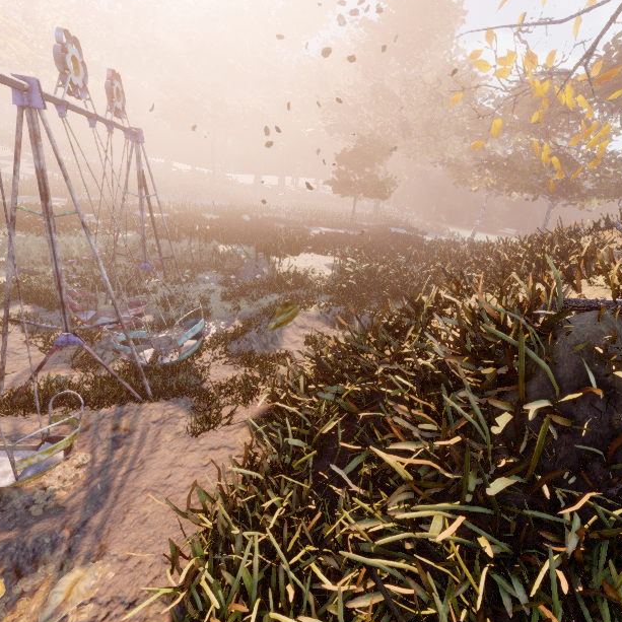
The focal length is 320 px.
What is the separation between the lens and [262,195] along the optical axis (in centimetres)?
7250

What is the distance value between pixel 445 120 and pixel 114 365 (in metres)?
49.5

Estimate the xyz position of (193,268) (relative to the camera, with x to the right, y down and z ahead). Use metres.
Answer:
(-6.48, -2.35, 17.75)

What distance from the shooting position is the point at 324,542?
172 inches

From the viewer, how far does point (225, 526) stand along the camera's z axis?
446cm

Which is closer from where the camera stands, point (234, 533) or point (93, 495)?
point (234, 533)

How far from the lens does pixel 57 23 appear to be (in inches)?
1953

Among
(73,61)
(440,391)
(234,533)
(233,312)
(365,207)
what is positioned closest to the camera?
(234,533)

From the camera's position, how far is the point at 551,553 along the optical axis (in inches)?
108

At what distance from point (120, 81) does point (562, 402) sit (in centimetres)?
1209

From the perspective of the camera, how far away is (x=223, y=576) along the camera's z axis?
4235mm

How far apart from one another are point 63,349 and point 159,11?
7236 cm

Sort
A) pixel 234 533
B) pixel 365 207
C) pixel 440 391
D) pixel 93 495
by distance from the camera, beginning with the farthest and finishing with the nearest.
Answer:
pixel 365 207 → pixel 93 495 → pixel 440 391 → pixel 234 533

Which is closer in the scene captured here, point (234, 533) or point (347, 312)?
point (234, 533)

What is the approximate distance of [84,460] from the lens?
6.28 m

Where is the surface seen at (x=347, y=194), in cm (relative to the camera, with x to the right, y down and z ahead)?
(397, -1283, 3555)

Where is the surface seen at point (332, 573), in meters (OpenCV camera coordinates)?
(0.27, 3.35, 4.17)

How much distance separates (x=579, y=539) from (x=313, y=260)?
17186 millimetres

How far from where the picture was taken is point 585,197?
28896 mm

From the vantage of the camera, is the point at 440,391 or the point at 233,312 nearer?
the point at 440,391

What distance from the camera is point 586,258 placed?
9.33 metres

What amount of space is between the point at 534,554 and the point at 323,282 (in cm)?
1382

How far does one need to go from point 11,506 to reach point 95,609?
8.81 ft
